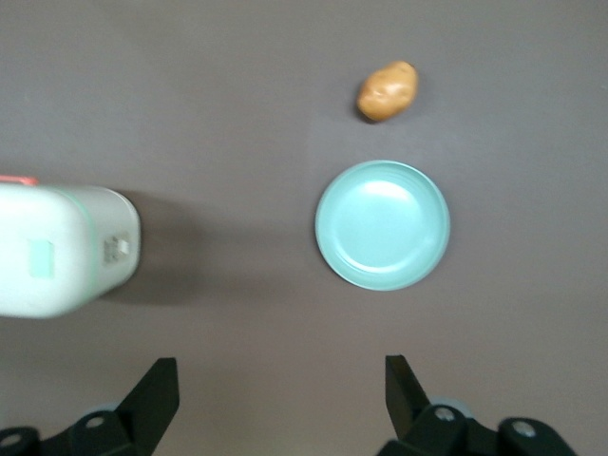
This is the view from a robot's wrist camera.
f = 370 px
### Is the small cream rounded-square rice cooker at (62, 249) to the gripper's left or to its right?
left

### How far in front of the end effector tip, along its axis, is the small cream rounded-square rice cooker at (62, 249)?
about 27.2 cm

